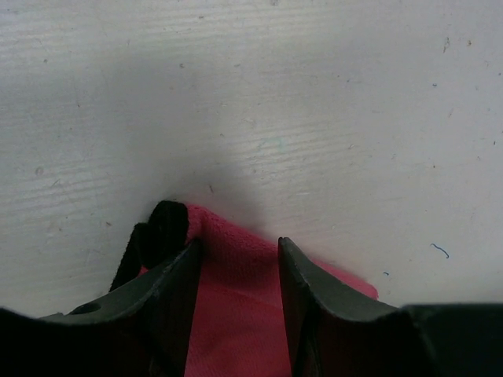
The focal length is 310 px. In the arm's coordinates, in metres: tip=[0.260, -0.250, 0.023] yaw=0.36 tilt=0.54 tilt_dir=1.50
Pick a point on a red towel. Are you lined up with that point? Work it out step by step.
Red towel: pixel (236, 315)
Spot straight below the gripper: (238, 239)
Error right in the image ≈ 0.000 m
Error up in the image ≈ -0.057 m
Image right, in the arm's axes = (cos(yaw), sin(yaw)) = (cos(0.36), sin(0.36)) = (0.936, 0.352)
Image up, in the arm's axes = (-sin(yaw), cos(yaw)) = (-0.352, 0.936)
Move = error right × image right + error up × image up = 0.000 × (0.936, 0.352) + (-0.057) × (-0.352, 0.936) = (0.020, -0.053) m
Target = tip + move = (0.260, -0.250) + (0.020, -0.053) = (0.280, -0.303) m
Length of the move = √(0.020² + (-0.053)²) = 0.057 m
Lined up (within 0.02 m)? 0.057 ≥ 0.02, so no
